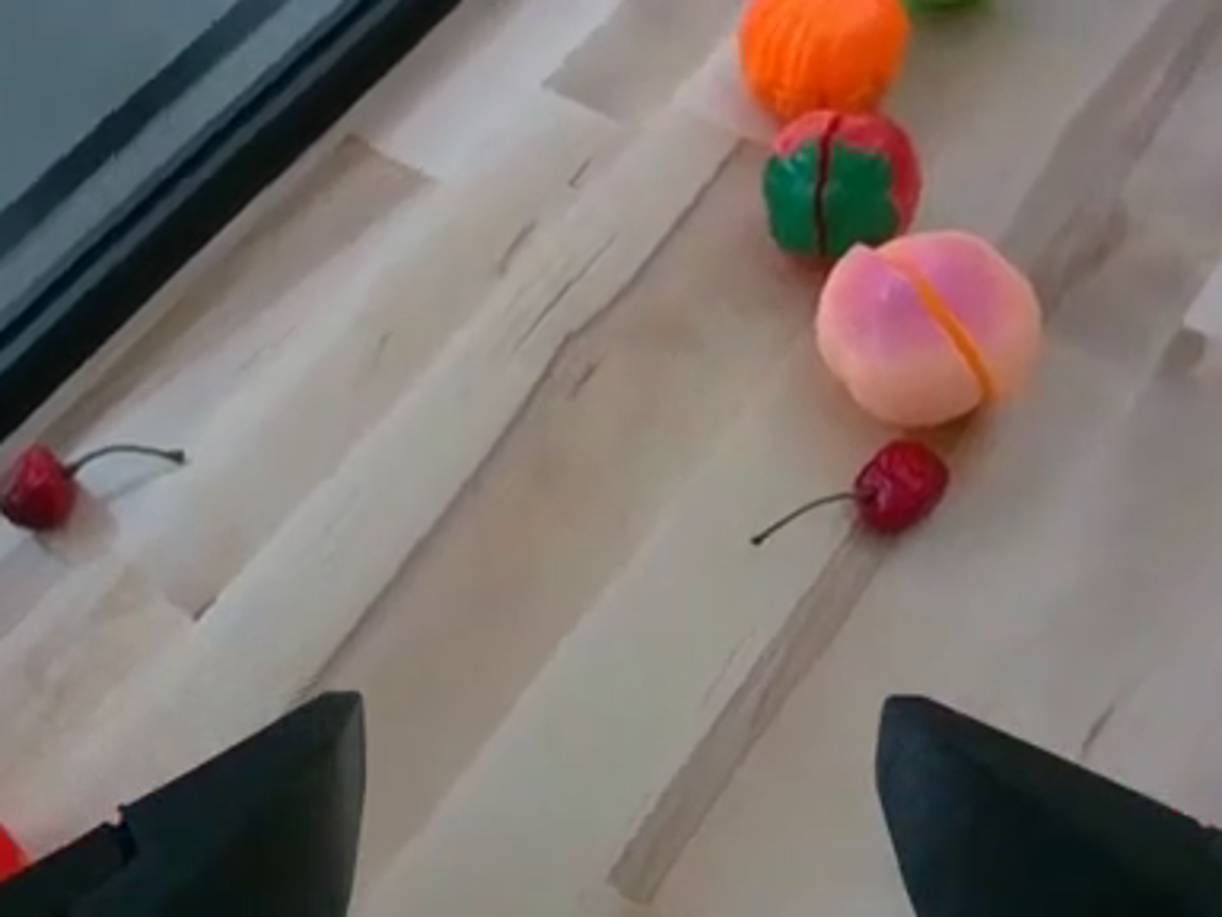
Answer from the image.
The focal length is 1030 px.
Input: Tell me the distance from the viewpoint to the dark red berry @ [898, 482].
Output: 10.5 in
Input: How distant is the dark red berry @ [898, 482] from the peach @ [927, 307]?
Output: 1.7 in
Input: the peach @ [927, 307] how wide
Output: 2.2 in
